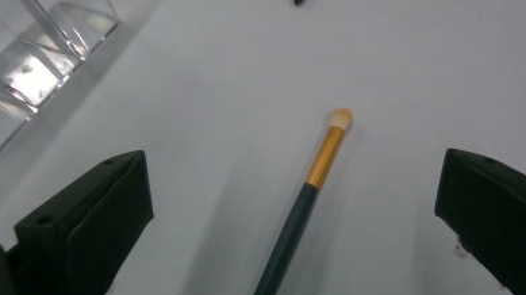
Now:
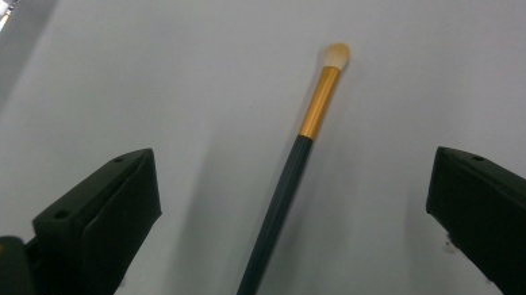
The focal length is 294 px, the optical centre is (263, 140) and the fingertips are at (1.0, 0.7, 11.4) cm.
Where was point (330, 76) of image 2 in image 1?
[334, 135]
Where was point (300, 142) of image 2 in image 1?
[306, 190]
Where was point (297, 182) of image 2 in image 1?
[302, 226]
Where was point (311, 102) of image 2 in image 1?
[317, 155]
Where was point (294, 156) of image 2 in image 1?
[300, 201]
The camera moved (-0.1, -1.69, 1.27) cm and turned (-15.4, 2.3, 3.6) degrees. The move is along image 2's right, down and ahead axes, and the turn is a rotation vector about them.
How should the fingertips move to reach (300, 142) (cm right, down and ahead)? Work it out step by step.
In image 1: (306, 190)
Lens distortion: small
Without the rotation = (306, 190) rotated by (15.4, -2.3, -3.6) degrees = (294, 108)
Disparity in y = 108 - 142 = -34 px
Pixels from centre = 108 - 140 = -32 px
Depth = (focal length · move down - pixels from centre · move ahead) / disparity = (294 · (-1.69) - (-32) · 1.27) / (-34) = (-496.86 - (-40.64)) / (-34) = -456.22 / (-34) = 13.4 cm
Right of the camera = (x - centre x) · depth / focal length = (300 - 263) · 13.4 / 294 = 1.7 cm
Down from the camera = (y - centre y) · depth / focal length = (142 - 140) · 13.4 / 294 = 0.1 cm
From the fingertips = (right, down, depth) - fingertips = (1.7, 0.1, 13.4) - (1.0, 0.7, 11.4) = (0.7, -0.6, 2.0) cm
Between the fingers? no
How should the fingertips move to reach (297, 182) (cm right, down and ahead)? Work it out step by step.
In image 1: (302, 226)
Lens distortion: small
Without the rotation = (302, 226) rotated by (15.4, -2.3, -3.6) degrees = (291, 142)
Disparity in y = 142 - 182 = -40 px
Pixels from centre = 142 - 140 = 2 px
Depth = (focal length · move down - pixels from centre · move ahead) / disparity = (294 · (-1.69) - 2 · 1.27) / (-40) = (-496.86 - 2.54) / (-40) = -499.4 / (-40) = 12.5 cm
Right of the camera = (x - centre x) · depth / focal length = (297 - 263) · 12.5 / 294 = 1.4 cm
Down from the camera = (y - centre y) · depth / focal length = (182 - 140) · 12.5 / 294 = 1.8 cm
From the fingertips = (right, down, depth) - fingertips = (1.4, 1.8, 12.5) - (1.0, 0.7, 11.4) = (0.4, 1.1, 1.1) cm
Between the fingers? maybe
